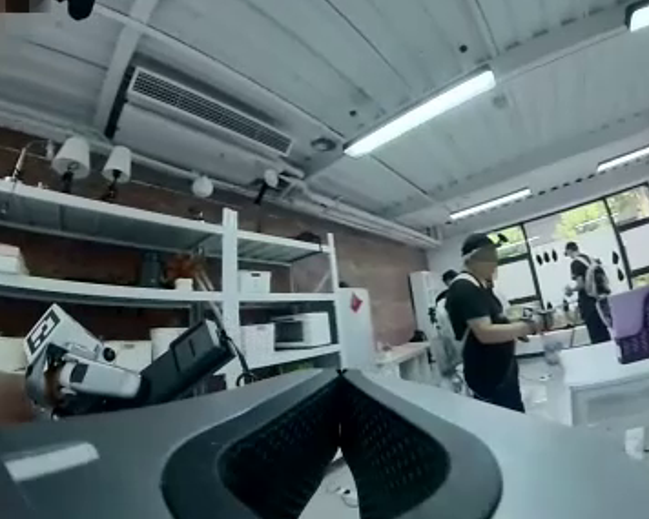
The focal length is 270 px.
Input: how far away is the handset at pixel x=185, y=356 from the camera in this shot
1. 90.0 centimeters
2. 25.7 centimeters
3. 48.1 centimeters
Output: 2. 25.7 centimeters
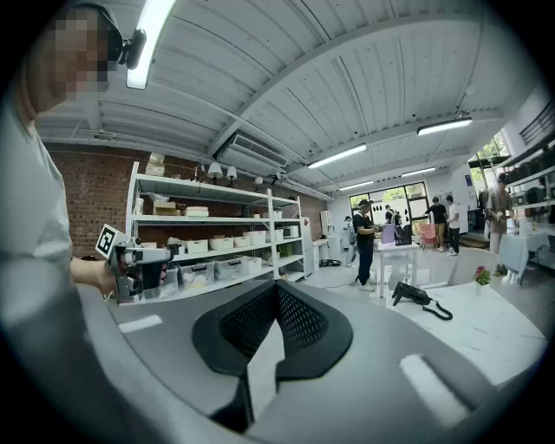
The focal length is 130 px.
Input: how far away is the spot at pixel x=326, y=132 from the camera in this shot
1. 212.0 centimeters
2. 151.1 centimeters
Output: 1. 212.0 centimeters
